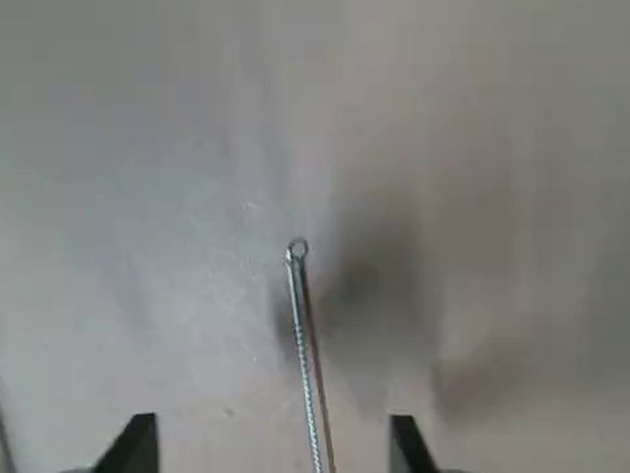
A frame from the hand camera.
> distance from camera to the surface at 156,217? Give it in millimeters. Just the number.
172
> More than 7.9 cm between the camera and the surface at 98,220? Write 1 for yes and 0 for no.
1
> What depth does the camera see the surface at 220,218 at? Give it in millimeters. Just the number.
163
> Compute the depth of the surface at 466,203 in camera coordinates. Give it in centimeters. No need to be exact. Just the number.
13
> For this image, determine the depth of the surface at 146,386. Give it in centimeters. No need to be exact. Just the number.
20
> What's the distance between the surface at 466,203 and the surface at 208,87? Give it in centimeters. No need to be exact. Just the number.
8
